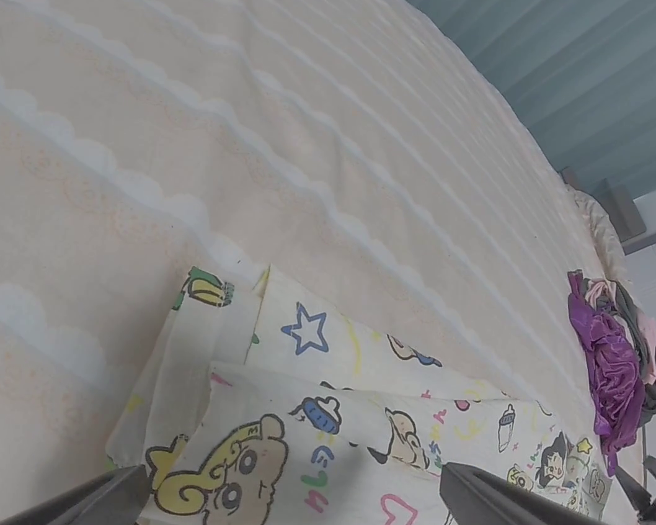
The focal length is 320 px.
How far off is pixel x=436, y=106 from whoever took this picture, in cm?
approx. 46.9 cm
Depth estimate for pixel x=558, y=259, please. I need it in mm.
approx. 590 mm
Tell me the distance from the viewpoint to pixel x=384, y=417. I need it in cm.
approx. 15.3 cm
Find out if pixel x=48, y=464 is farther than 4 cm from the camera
yes
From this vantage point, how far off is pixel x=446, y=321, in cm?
approx. 24.4 cm
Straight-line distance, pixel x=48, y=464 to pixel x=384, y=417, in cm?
approx. 14.9 cm
